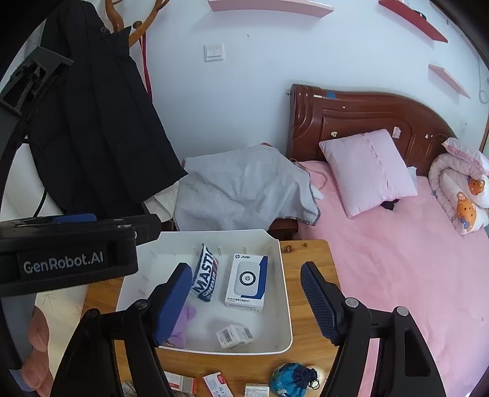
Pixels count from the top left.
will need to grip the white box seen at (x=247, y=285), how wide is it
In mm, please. 73 mm.
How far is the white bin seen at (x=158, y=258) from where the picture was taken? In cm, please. 41.7 cm.
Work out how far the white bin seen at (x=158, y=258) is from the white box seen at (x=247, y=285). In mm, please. 229 mm.
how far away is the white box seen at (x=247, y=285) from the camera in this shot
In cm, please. 35.2 cm.
